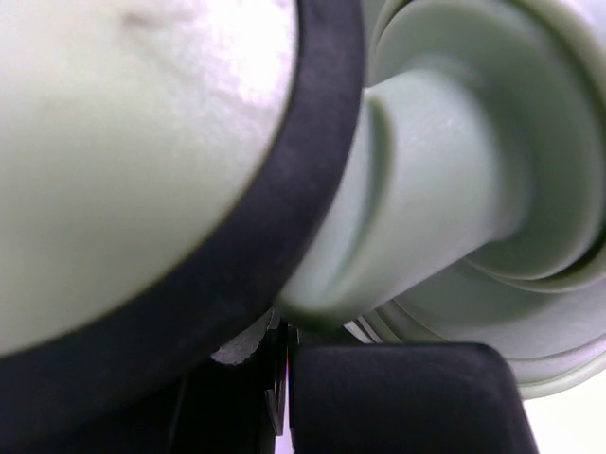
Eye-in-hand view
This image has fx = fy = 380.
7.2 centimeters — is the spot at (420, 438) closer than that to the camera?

yep

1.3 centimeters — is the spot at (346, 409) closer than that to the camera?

nope

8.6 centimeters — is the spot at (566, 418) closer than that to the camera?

nope

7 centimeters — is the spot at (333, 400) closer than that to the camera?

yep

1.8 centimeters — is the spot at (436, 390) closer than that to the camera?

nope

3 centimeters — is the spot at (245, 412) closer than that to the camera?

nope

